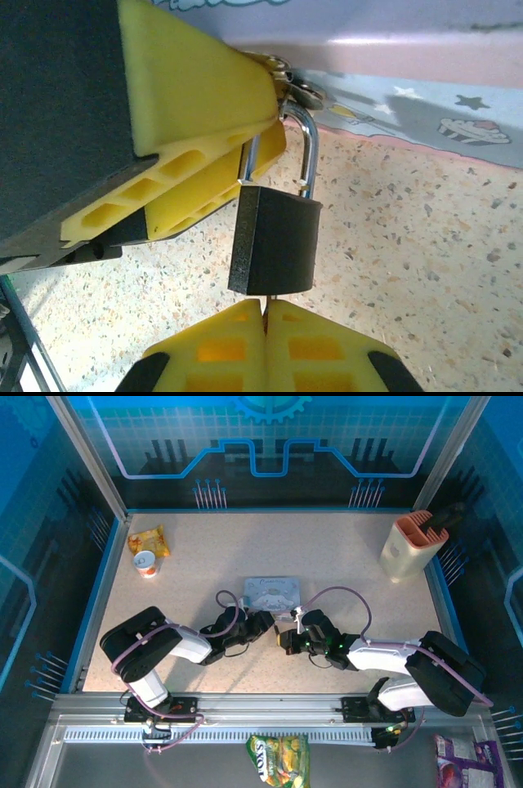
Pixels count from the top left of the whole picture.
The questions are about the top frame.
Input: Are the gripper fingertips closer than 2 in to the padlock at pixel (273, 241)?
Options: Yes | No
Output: Yes
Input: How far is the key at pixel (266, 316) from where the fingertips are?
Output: 13 mm
